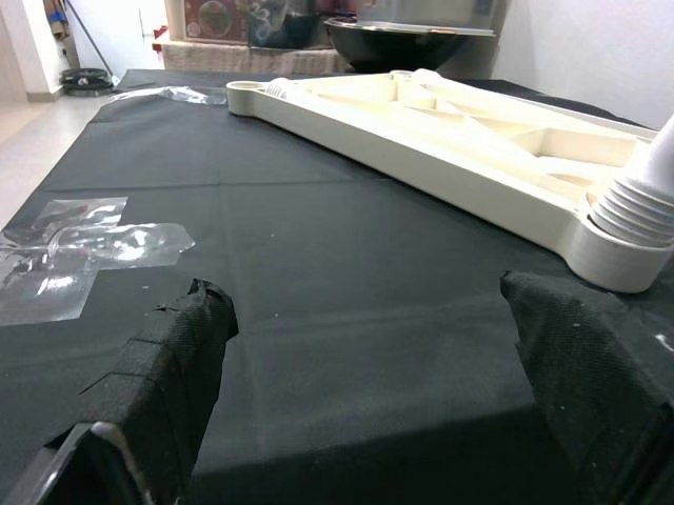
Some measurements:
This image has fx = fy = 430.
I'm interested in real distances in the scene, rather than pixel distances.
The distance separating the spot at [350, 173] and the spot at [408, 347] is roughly 25.1cm.
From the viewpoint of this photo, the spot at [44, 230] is 28.9cm away.
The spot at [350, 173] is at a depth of 43.0cm.
